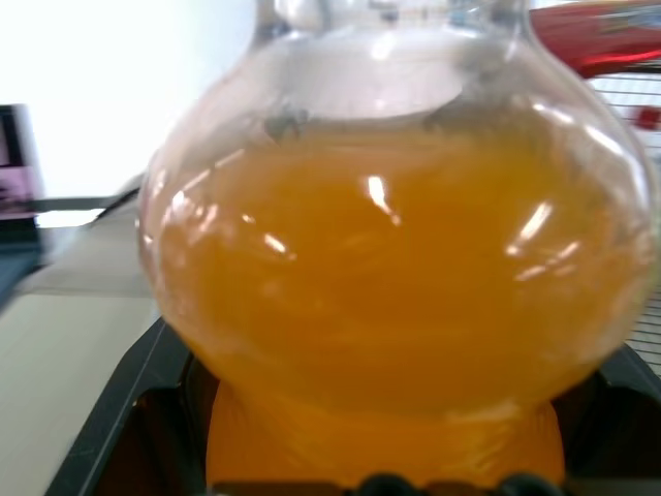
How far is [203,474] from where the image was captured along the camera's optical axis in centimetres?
6.9

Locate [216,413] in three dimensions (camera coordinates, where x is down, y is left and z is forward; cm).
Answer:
(2.8, 1.9, 7.0)

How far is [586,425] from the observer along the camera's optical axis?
0.064 m

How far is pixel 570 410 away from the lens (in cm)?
6.8

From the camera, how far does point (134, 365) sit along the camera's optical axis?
62mm

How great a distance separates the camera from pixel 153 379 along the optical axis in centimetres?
6.1

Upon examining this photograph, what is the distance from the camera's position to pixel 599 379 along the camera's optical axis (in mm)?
62

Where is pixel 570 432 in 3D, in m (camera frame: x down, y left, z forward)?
(0.031, -0.040, 0.067)

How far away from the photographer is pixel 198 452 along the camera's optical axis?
0.221 ft

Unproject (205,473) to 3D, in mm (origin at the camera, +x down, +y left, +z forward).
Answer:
(39, 21, 69)

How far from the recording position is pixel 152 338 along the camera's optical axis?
6.7 centimetres

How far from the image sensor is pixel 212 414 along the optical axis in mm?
70
